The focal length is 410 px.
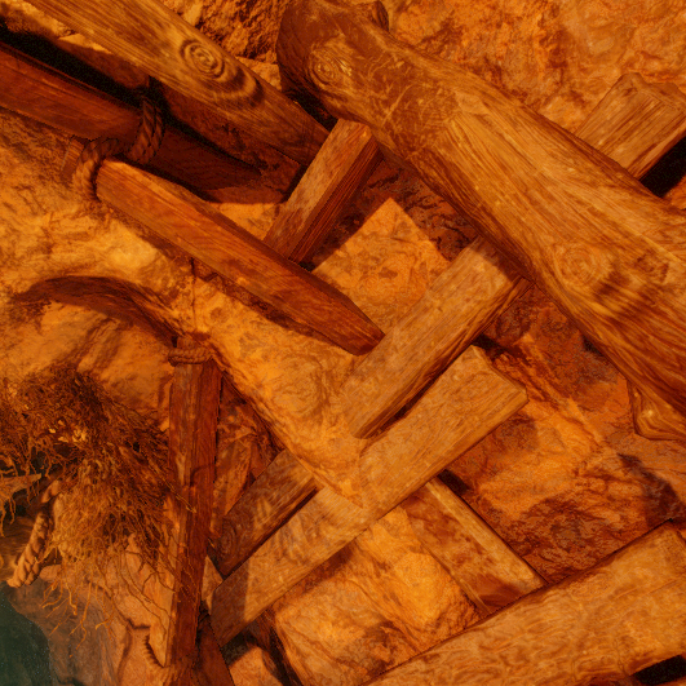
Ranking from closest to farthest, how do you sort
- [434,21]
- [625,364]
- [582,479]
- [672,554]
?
[625,364] → [672,554] → [582,479] → [434,21]

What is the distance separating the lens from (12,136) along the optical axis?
135 cm

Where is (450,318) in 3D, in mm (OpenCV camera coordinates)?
(379, -84, 1520)

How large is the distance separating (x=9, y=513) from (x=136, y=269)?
1655mm

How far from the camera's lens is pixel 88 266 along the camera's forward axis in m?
1.72

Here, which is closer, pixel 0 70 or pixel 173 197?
pixel 0 70

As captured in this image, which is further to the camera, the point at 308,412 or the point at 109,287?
the point at 109,287

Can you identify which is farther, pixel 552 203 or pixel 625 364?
pixel 552 203

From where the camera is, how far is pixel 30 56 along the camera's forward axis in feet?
3.87

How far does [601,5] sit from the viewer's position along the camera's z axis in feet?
4.44

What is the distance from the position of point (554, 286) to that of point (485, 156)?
421mm

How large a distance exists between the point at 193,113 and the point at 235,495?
1.85m

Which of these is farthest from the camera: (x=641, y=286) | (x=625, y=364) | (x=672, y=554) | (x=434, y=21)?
(x=434, y=21)

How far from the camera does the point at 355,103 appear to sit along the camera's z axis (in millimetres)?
1544

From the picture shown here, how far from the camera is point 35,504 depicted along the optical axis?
6.99 ft

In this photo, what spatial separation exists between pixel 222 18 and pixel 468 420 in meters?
1.78

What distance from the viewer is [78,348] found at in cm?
203

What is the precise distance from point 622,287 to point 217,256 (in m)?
1.29

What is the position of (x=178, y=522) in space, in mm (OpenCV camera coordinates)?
(-771, 842, 1851)

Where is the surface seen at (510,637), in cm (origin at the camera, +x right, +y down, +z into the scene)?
(53, 94, 132)

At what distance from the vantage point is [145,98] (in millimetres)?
1459

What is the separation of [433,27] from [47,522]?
3.03m

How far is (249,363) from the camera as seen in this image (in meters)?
1.78
